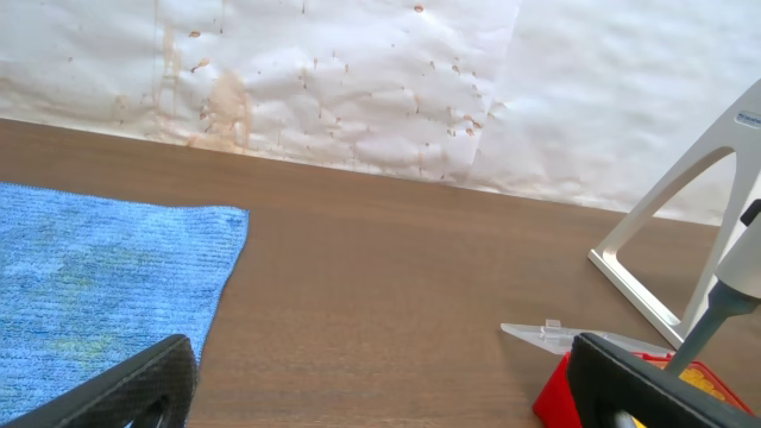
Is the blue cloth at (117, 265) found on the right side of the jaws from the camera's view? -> No.
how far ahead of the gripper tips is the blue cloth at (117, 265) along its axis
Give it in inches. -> 7.7 inches.
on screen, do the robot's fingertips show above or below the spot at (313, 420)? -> Above.
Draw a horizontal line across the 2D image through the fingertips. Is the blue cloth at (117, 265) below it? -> No.
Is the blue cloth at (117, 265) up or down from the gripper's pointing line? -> Down.
